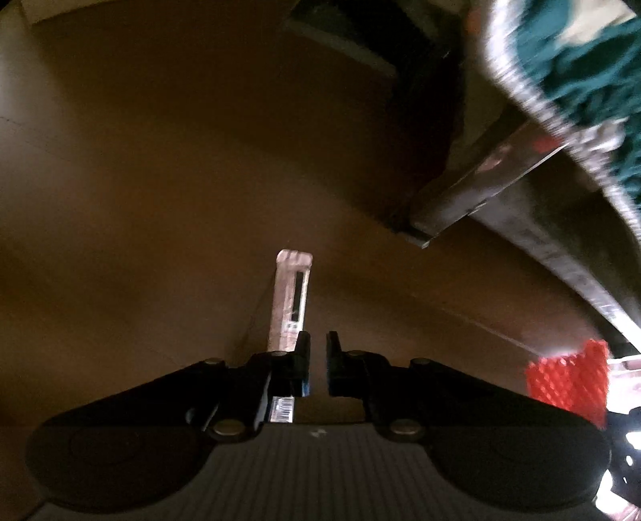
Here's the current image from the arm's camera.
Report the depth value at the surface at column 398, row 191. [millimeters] 305 mm.
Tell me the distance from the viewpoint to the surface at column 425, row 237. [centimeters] 29.5 cm.
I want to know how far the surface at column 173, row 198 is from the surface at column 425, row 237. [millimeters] 252 mm.
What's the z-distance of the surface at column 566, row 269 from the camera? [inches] 9.7 in.
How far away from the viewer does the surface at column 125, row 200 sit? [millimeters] 248 mm.
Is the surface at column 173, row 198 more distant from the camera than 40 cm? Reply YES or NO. NO.
